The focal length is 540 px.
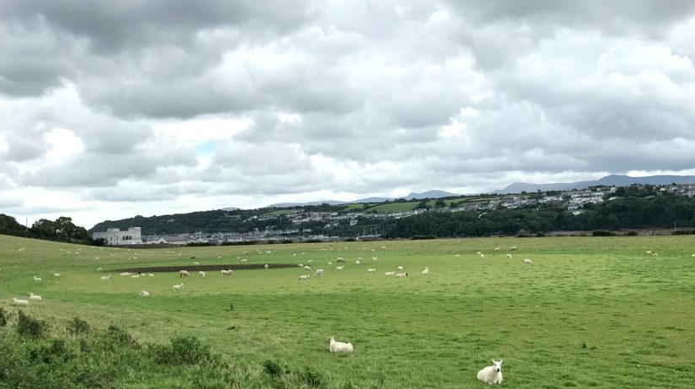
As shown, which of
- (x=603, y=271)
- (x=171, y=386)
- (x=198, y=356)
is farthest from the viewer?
(x=603, y=271)

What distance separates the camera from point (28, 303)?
27775 mm

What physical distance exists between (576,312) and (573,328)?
3723 mm

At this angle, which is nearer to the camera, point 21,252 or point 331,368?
point 331,368

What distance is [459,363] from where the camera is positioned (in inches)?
599

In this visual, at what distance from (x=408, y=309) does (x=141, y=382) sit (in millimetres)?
16431

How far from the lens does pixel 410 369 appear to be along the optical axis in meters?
14.6

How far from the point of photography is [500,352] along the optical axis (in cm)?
1665

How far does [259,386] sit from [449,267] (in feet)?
132

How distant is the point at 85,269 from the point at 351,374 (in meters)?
54.7

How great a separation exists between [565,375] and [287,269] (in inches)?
1714

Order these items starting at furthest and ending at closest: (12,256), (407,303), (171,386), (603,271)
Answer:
(12,256) → (603,271) → (407,303) → (171,386)

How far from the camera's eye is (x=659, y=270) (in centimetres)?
3894

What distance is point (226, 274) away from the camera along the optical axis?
5086 centimetres

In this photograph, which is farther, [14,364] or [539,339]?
[539,339]

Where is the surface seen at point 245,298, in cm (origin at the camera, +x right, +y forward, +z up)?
(-608, 3214, -624)

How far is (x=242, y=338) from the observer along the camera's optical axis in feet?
62.5

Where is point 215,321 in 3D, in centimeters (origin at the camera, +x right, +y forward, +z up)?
(-581, 2359, -560)

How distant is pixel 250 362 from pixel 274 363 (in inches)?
95.2

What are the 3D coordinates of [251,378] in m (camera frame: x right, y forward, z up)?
(-2.06, 11.53, -3.96)

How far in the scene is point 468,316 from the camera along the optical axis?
77.3 ft

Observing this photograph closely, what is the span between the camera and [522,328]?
67.2ft
